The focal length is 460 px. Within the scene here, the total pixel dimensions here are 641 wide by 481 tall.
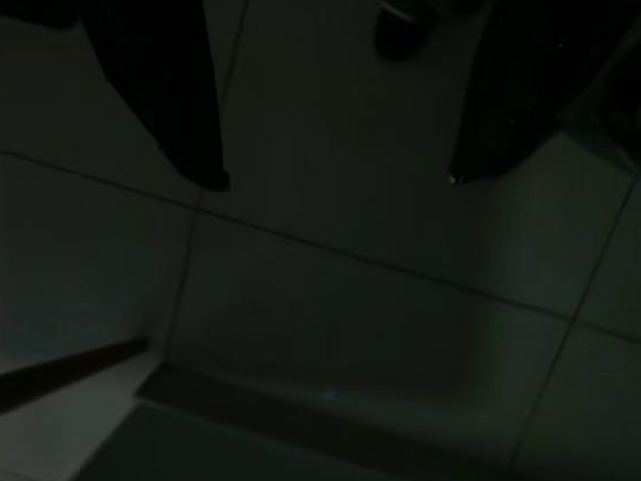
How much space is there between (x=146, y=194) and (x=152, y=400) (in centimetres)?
31.8

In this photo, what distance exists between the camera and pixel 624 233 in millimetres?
654

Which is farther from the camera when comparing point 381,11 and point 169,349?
point 169,349

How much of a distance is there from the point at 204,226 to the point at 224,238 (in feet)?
0.12

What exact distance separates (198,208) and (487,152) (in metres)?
0.66

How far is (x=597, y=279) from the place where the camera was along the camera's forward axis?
0.67 meters

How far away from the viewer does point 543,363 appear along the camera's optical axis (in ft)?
2.35

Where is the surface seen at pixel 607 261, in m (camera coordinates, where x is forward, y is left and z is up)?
(0.665, -0.407, -0.029)

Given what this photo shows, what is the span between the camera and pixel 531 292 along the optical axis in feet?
2.26

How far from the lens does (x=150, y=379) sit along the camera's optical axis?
2.409 ft

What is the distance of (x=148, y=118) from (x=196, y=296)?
2.290ft

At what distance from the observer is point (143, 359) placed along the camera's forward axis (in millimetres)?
780

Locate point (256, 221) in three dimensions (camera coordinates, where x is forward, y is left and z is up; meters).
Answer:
(0.705, 0.099, 0.029)

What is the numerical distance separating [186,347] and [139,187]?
0.910ft

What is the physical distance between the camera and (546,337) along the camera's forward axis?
27.69 inches

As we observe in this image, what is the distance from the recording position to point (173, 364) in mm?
775

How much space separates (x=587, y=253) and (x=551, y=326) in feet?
0.39

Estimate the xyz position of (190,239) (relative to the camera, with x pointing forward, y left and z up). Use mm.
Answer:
(724, 207, 2)

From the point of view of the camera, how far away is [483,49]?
0.310 ft
